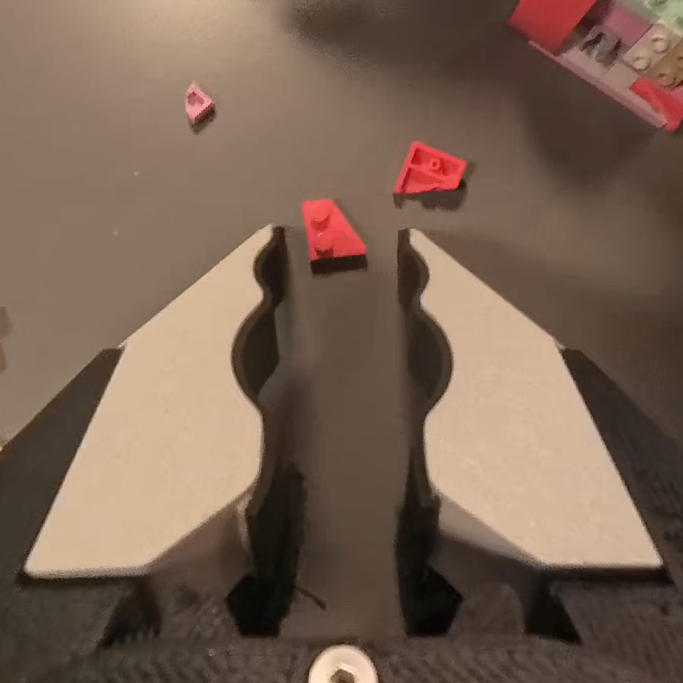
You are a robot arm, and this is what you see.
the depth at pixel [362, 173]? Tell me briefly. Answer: Around 158 mm.
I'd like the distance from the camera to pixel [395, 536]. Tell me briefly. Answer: Its depth is about 149 mm.
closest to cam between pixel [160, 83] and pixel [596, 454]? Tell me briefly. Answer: Pixel [596, 454] is closer to the camera.
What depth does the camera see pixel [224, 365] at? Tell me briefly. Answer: Pixel [224, 365] sits about 92 mm away.
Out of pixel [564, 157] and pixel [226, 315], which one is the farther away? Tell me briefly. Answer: The farther one is pixel [564, 157].
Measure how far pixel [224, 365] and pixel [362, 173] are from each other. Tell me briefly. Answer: Just about 87 mm.
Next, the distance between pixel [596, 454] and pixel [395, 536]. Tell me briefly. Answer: It comes to 81 mm.
